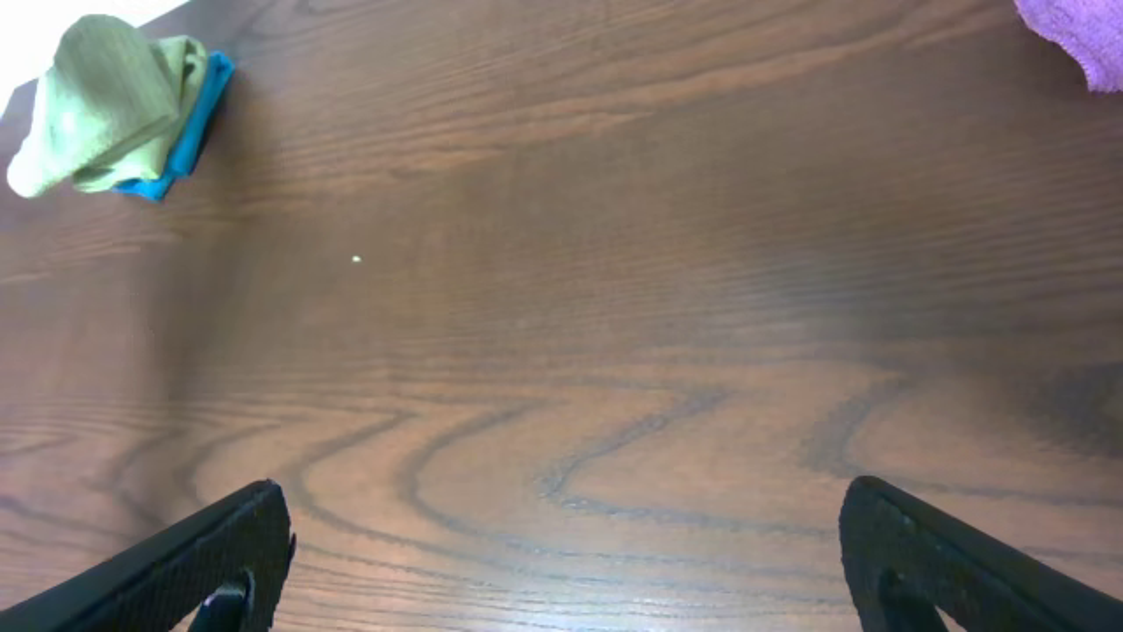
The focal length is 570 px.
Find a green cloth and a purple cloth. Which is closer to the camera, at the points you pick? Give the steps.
Green cloth: pixel (118, 86), depth ≈ 52.8 cm
Purple cloth: pixel (1090, 43), depth ≈ 25.5 cm
Comparison: 25.5 < 52.8
Answer: purple cloth
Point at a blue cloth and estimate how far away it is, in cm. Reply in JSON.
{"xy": [150, 190], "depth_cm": 55.9}
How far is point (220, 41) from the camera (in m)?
0.622
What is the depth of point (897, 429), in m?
0.255
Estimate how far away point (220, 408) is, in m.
0.442
